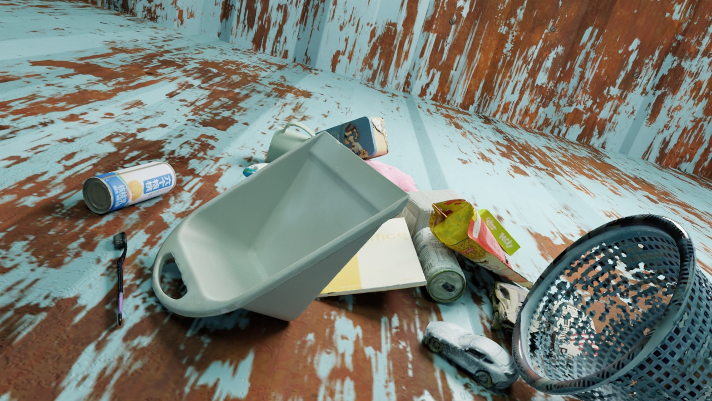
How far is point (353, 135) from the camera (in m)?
1.094
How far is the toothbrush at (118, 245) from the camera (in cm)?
58.7
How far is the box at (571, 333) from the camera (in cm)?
70.3
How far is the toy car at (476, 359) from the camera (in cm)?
61.5
